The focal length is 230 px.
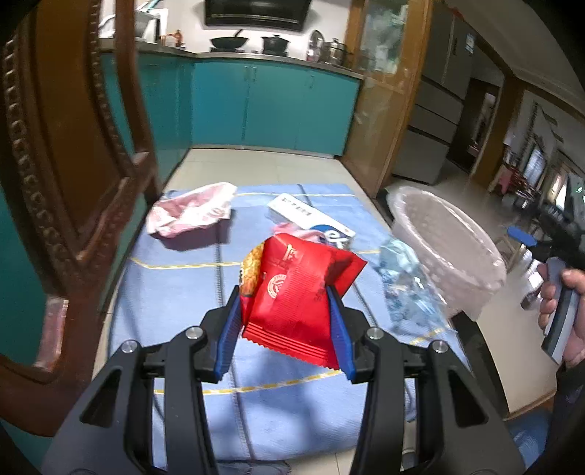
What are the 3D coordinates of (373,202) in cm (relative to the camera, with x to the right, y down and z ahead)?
(61.1, -22.6, 143.5)

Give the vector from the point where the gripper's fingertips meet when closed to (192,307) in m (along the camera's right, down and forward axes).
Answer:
(-0.097, 0.042, 0.087)

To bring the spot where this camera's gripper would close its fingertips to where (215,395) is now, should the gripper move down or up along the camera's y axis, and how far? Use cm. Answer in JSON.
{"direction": "down", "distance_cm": 10.8}

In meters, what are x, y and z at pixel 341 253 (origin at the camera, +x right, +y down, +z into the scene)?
(0.033, 0.010, 0.127)

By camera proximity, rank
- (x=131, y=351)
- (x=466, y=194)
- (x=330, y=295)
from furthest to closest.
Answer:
(x=466, y=194), (x=330, y=295), (x=131, y=351)

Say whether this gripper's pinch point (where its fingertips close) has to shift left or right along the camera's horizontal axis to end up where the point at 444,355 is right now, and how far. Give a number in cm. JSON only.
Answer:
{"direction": "right", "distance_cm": 5.8}

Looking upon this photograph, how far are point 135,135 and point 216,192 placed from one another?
0.581 ft

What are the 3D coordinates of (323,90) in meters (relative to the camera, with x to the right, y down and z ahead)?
(0.293, -1.088, 1.402)

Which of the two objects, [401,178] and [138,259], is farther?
[401,178]

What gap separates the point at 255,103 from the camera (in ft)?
4.758

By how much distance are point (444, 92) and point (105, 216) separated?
2036 mm

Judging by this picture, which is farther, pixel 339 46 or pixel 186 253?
pixel 339 46

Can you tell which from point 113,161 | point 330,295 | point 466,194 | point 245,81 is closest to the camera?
point 330,295

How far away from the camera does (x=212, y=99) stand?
138.1 cm

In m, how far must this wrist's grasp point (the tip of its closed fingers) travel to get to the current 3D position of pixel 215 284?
0.142

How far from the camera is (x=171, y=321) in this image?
0.198 metres

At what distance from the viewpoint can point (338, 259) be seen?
12.5 cm

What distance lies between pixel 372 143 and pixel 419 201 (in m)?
1.192

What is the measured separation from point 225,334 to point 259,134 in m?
1.759

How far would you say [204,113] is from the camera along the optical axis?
143.8 centimetres

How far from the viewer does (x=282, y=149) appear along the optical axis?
172.4 cm

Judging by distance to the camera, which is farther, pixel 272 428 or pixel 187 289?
pixel 187 289

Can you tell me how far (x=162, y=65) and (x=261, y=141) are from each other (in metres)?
1.038

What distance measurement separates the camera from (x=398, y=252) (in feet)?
0.833

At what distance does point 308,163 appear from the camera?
1.684 m

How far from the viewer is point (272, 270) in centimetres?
12.3

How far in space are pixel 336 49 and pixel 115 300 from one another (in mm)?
2101
